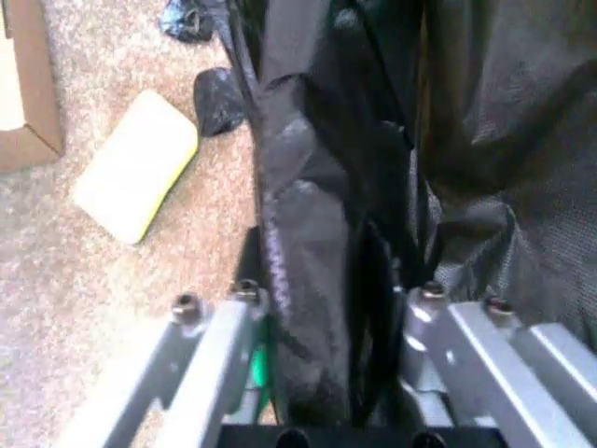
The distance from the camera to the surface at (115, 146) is 29.6 centimeters.
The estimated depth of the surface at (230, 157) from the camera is 34.3 centimeters.
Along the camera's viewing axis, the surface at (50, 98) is 30.6 centimeters out.
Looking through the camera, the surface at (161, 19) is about 35.3 centimeters away.
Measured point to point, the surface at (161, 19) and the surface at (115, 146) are 13.8 centimeters apart.
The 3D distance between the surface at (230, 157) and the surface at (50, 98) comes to 18.7 centimeters.
